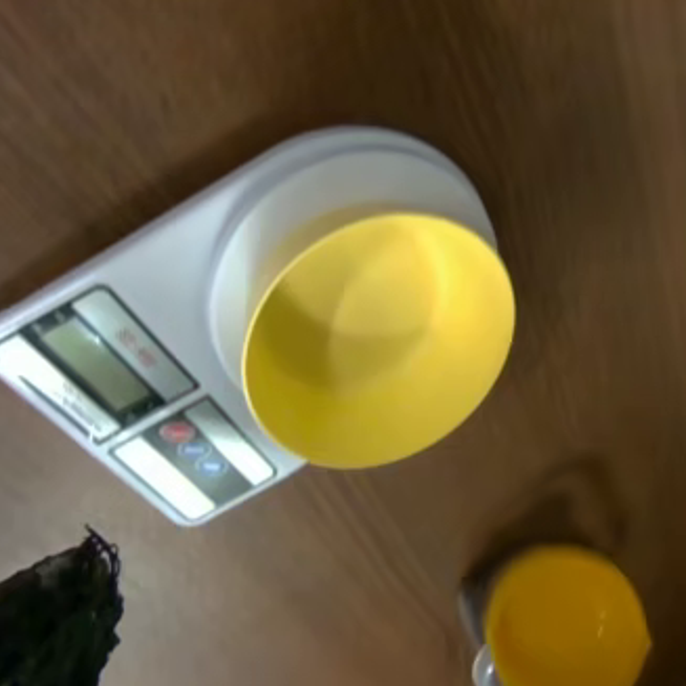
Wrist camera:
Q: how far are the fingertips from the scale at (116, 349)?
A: Right now, the scale is 0.249m from the gripper tips.
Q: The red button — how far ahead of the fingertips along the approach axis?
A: The along-axis distance from the fingertips to the red button works out to 0.209m.
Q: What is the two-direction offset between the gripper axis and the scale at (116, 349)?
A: The alignment correction needed for the scale at (116, 349) in the end effector's frame is 0.144m left and 0.057m down.
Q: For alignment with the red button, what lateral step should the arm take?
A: Seen from the wrist camera, the red button is offset from the fingertips by 0.131m left.
